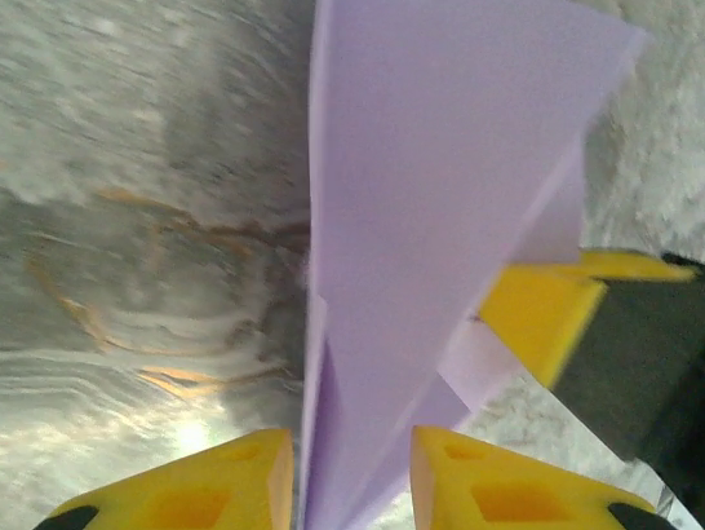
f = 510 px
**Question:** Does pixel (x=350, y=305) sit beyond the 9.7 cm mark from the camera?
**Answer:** Yes.

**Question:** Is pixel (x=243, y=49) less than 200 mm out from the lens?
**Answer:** Yes.

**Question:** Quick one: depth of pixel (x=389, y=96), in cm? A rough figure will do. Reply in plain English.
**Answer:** The estimated depth of pixel (x=389, y=96) from the camera is 14 cm.

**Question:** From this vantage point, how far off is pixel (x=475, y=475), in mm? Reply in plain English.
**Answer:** Pixel (x=475, y=475) sits 71 mm from the camera.

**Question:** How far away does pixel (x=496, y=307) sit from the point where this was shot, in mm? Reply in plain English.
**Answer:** The camera sees pixel (x=496, y=307) at a depth of 160 mm.

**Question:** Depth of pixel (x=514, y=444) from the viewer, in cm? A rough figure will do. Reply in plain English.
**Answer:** From the viewpoint of this photo, pixel (x=514, y=444) is 28 cm away.

